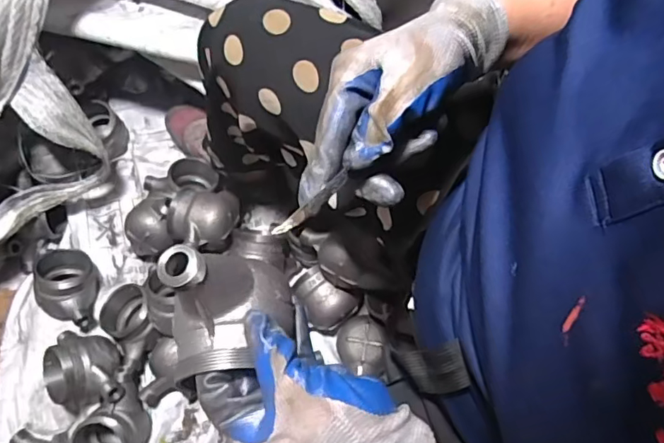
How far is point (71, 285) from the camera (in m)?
0.76
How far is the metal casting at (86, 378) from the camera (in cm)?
74.5
